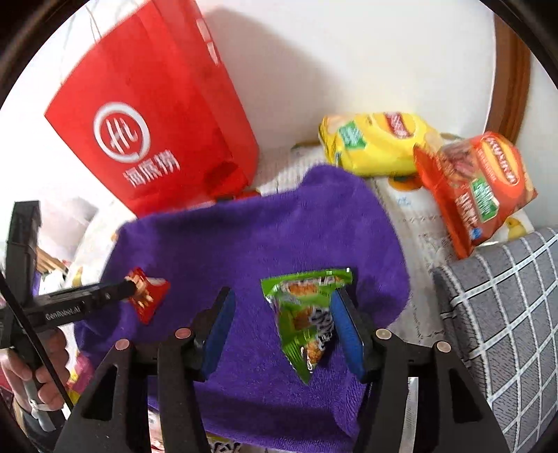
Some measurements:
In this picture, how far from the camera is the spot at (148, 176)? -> From where the picture was taken, the spot at (148, 176) is about 23.3cm away.
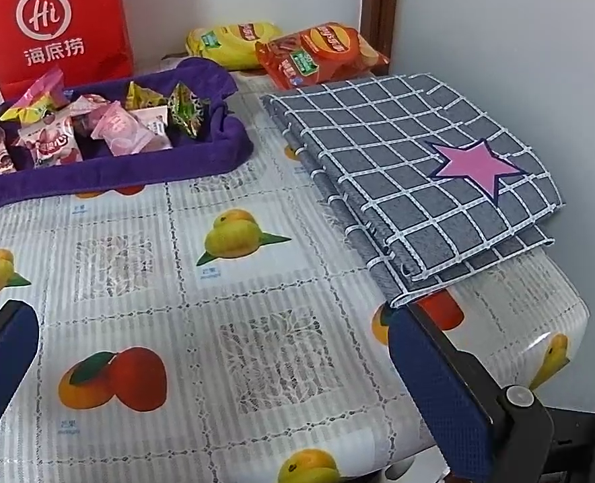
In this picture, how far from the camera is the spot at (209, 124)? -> From where the picture was taken, the spot at (209, 124) is about 49.0cm away.
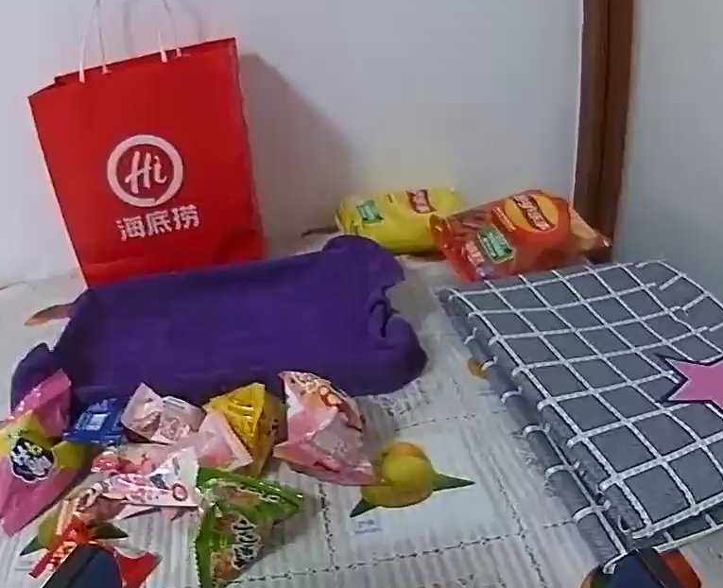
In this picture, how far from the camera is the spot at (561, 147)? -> From where the picture was taken, the spot at (561, 147) is about 81.2cm away.
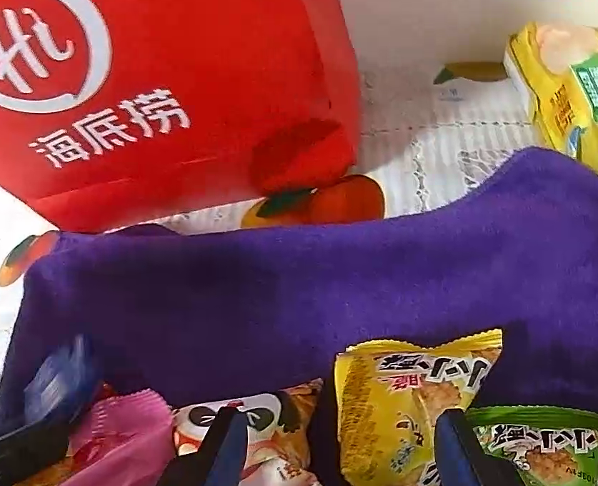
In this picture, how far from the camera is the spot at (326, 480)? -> From where the picture was taken, the spot at (326, 480) is about 16.4cm away.
